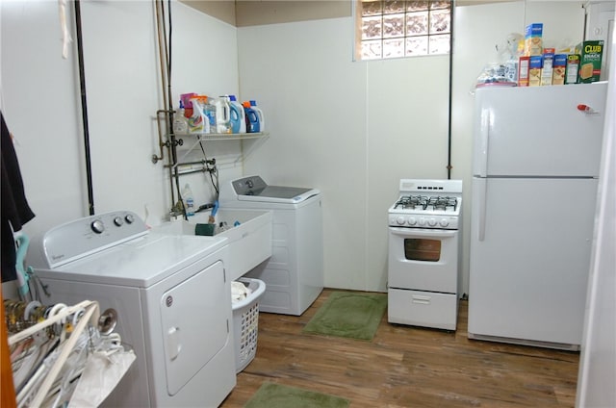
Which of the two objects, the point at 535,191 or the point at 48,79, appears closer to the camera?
the point at 48,79

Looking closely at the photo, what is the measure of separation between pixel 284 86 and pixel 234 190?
1.03 meters

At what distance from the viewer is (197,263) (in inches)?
80.4

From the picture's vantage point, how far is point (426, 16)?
3488 millimetres

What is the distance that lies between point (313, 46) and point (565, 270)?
8.07ft

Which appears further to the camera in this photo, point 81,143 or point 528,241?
point 528,241

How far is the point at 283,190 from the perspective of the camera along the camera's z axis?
12.0 ft

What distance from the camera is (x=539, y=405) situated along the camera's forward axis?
227 centimetres

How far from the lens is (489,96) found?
2707 mm

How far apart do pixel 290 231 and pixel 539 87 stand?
6.09 ft

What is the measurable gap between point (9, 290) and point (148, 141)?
1.18m

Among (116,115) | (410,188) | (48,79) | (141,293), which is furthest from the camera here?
(410,188)

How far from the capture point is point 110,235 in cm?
215

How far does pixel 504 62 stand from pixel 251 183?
206 centimetres

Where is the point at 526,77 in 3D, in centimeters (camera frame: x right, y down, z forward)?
(135, -78, 277)

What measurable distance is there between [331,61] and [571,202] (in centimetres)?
204

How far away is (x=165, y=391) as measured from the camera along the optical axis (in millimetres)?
1852

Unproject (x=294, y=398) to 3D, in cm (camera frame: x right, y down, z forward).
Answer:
(-7, 103, 237)

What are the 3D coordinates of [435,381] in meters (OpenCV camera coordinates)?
(0.71, 0.99, 2.51)

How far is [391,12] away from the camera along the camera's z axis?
359 cm

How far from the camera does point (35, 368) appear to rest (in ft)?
3.78

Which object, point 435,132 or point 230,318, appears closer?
point 230,318

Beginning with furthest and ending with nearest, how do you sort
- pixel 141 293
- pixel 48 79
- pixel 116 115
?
pixel 116 115, pixel 48 79, pixel 141 293
